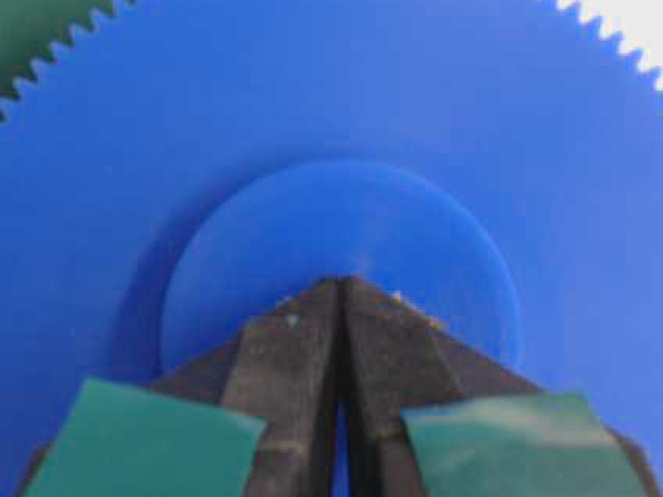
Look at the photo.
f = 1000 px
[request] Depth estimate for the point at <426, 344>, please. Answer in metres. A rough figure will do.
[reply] 0.12 metres.
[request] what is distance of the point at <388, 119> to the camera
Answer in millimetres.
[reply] 145 millimetres.
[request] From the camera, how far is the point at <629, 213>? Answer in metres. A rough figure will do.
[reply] 0.15 metres.
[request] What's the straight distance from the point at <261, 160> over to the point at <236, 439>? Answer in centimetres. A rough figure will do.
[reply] 7 centimetres.
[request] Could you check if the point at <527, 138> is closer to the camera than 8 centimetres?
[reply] No.
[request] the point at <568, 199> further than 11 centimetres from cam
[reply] Yes.
